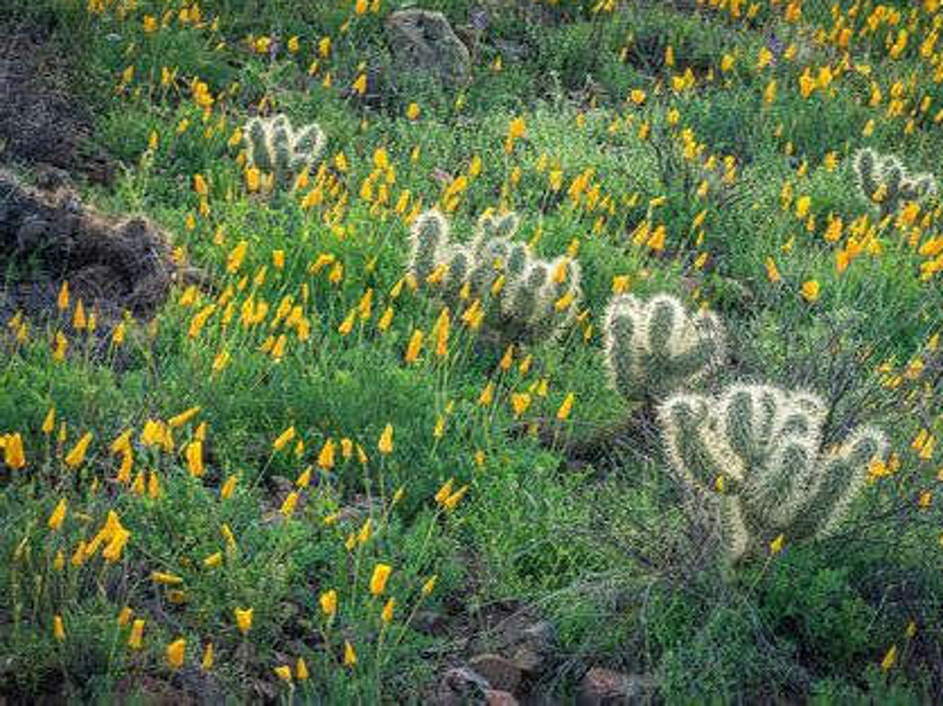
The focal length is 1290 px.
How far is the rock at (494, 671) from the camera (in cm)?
349.2
